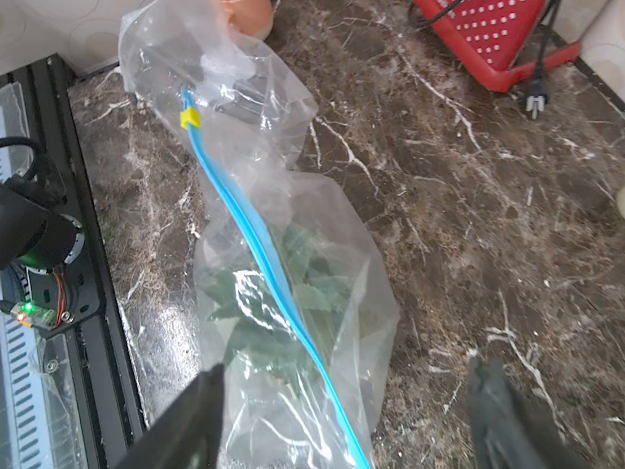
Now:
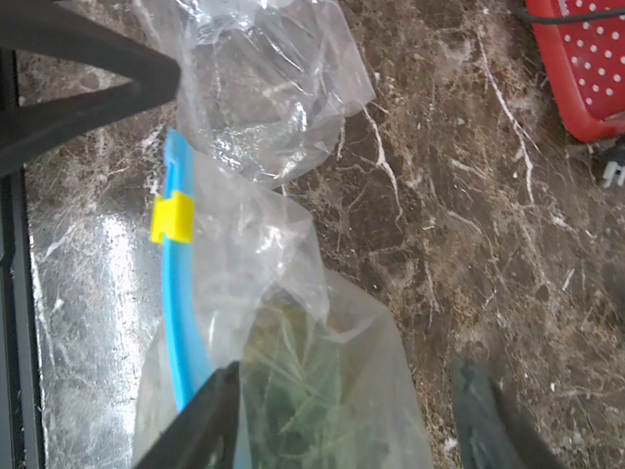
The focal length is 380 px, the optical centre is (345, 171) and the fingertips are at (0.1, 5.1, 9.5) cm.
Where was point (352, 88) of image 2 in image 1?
[294, 95]
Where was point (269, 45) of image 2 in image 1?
[242, 98]
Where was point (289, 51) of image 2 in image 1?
[254, 95]
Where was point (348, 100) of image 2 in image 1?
[292, 102]
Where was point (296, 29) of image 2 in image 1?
[255, 79]
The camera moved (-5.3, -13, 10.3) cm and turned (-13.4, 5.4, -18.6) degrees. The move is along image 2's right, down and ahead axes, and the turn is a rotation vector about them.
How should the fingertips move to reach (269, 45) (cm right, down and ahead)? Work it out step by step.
Same point in image 1: (242, 98)
Lens distortion: small
With the camera's turn undone = (242, 98) rotated by (13.4, -5.4, 18.6) degrees = (240, -43)
Parallax in y = -43 - 45 = -88 px
Pixels from centre = -43 - 171 = -214 px
Depth = (focal length * move down - pixels from centre * move ahead) / parallax = (380 * (-13) - (-214) * 10.3) / (-88) = (-4940 - (-2204.2)) / (-88) = -2735.8 / (-88) = 31.1 cm
Right of the camera ≈ -6.3 cm
Down from the camera ≈ -9.6 cm
Offset = (right, down, depth) - fingertips = (-6.3, -9.6, 31.1) - (0.1, 5.1, 9.5) = (-6.4, -14.7, 21.6) cm
Between the fingers? no
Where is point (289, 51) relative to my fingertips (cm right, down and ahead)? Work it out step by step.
Same point in image 1: (254, 95)
Lens distortion: small
With the camera's turn undone = (254, 95) rotated by (13.4, -5.4, 18.6) degrees = (254, -41)
Parallax in y = -41 - 51 = -92 px
Pixels from centre = -41 - 171 = -212 px
Depth = (focal length * move down - pixels from centre * move ahead) / parallax = (380 * (-13) - (-212) * 10.3) / (-92) = (-4940 - (-2183.6)) / (-92) = -2756.4 / (-92) = 30.0 cm
Right of the camera ≈ -4.4 cm
Down from the camera ≈ -8.8 cm
Offset = (right, down, depth) - fingertips = (-4.4, -8.8, 30.0) - (0.1, 5.1, 9.5) = (-4.5, -13.9, 20.5) cm
Between the fingers? no
